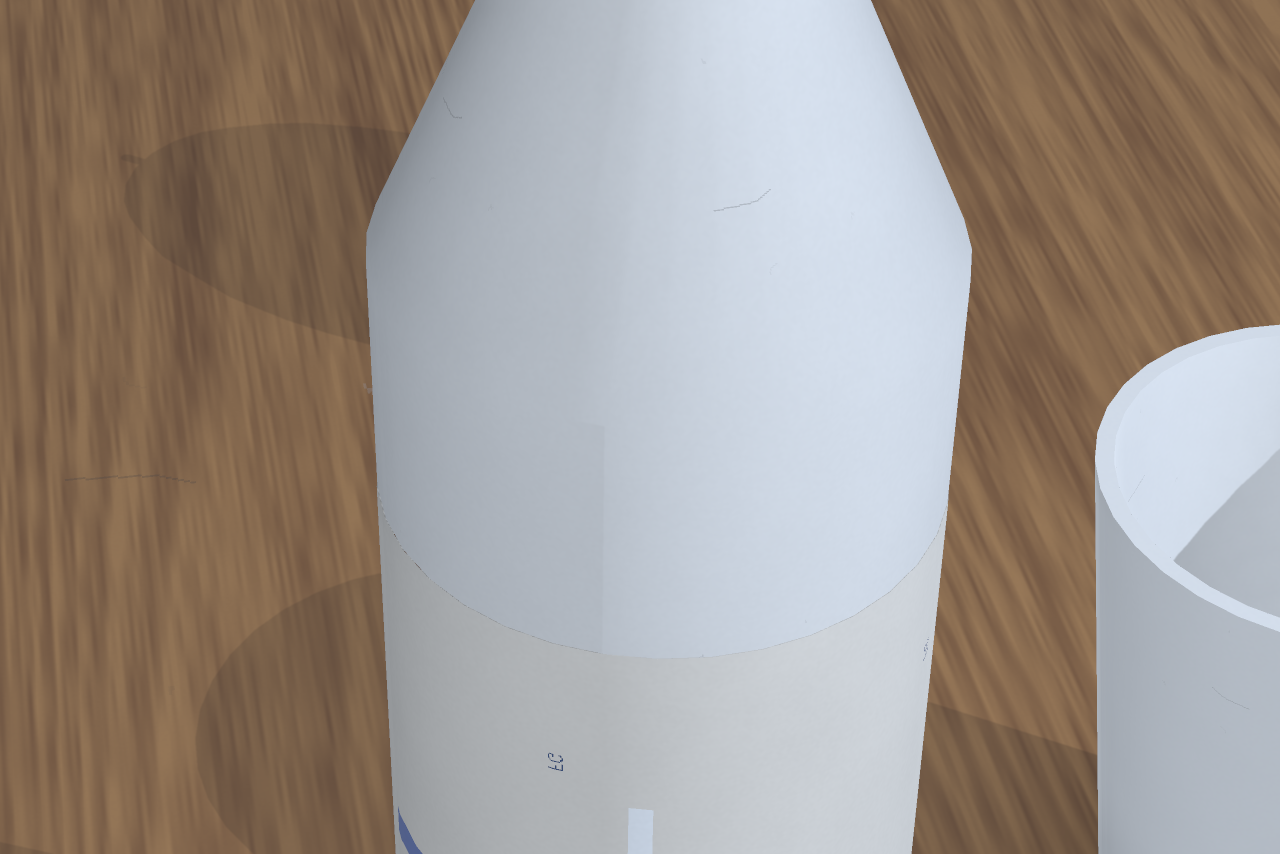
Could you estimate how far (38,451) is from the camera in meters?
0.633

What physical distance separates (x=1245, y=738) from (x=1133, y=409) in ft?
0.191

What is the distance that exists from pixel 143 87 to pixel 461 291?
0.414 metres

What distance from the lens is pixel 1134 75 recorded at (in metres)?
0.757

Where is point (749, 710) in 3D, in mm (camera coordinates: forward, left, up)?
(375, -14, -36)

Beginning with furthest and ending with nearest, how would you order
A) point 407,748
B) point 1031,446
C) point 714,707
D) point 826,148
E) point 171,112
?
point 171,112 > point 1031,446 > point 407,748 > point 714,707 > point 826,148

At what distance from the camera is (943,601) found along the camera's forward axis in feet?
1.970

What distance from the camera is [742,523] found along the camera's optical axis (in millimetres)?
355

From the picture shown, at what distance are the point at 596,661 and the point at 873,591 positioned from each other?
3.6cm

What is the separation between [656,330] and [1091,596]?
0.916ft

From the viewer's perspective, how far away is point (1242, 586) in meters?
0.526

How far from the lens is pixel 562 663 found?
0.371 meters

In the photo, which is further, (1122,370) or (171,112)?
(171,112)

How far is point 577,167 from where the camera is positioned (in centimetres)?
33.9

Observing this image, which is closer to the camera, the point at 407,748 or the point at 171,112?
the point at 407,748

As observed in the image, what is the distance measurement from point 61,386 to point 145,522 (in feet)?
0.168

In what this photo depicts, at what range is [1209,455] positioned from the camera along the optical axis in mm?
508

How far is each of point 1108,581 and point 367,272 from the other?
15.6 centimetres

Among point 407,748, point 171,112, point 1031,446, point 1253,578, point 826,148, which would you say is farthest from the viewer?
point 171,112

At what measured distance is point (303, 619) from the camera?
1.947 ft

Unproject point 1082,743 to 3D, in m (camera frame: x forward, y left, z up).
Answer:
(0.570, -0.084, -0.060)

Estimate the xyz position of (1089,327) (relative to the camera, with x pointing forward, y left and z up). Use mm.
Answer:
(673, -101, 22)
